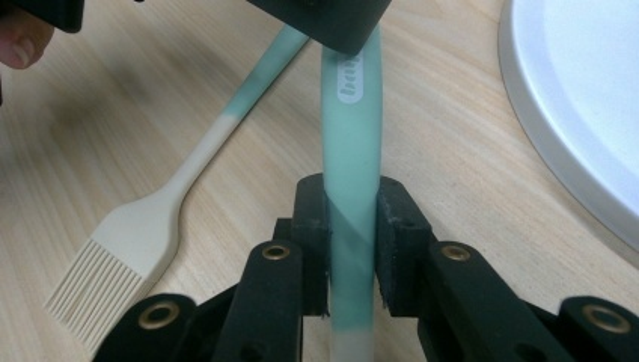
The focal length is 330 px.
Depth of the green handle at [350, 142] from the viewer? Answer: ~8 centimeters
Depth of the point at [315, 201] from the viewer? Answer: ~8 centimeters
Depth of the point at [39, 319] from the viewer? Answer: ~12 centimeters
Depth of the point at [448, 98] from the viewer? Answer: ~13 centimeters
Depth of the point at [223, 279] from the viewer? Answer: ~12 centimeters
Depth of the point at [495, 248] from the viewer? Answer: ~11 centimeters
